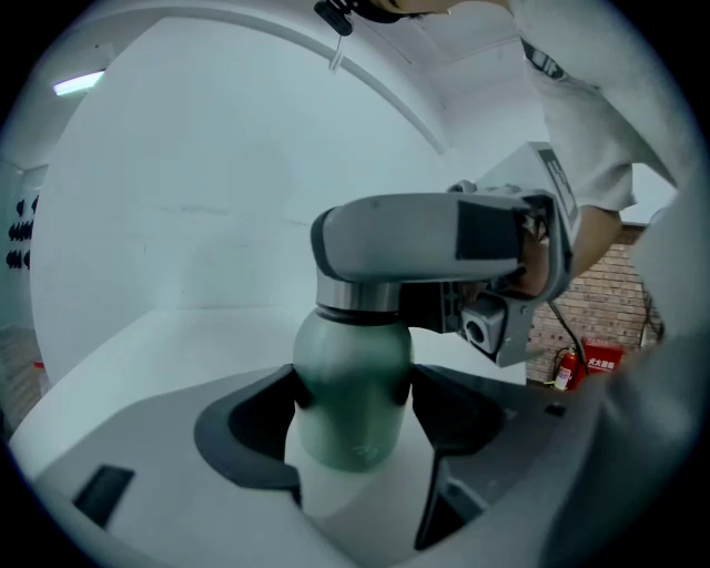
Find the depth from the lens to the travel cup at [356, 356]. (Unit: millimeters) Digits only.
84
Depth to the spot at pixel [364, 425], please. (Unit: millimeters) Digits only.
88
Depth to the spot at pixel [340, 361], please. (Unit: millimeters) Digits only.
85
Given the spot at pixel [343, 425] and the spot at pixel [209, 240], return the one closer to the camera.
spot at pixel [343, 425]
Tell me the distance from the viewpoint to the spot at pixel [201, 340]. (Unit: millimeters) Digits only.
369
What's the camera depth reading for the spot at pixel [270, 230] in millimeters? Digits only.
490
